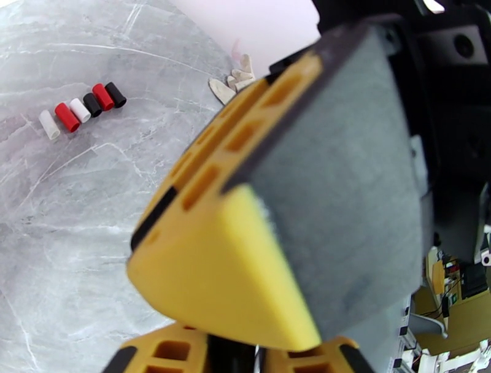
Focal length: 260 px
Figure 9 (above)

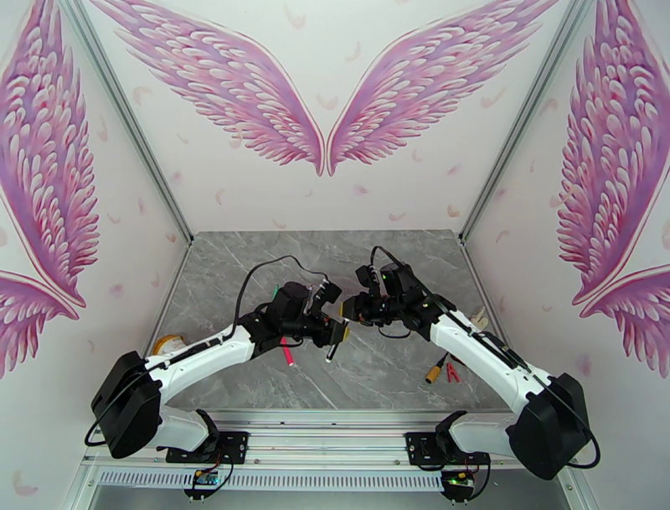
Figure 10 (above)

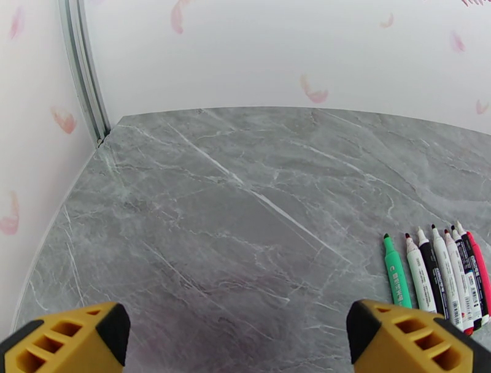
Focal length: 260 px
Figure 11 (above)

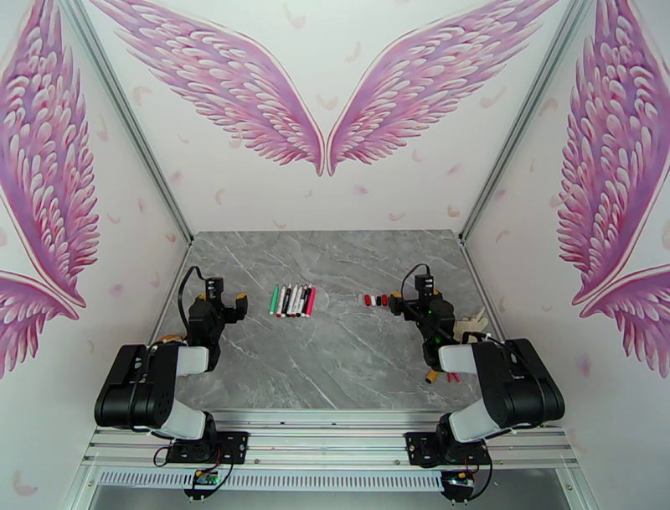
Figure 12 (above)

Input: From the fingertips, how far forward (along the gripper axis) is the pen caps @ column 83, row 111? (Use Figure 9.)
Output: Around 20.8 centimeters forward.
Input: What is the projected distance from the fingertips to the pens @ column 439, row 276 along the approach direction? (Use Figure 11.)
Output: Estimated 5.9 centimeters.
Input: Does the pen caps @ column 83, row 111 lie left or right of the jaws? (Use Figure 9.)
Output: My answer: left.
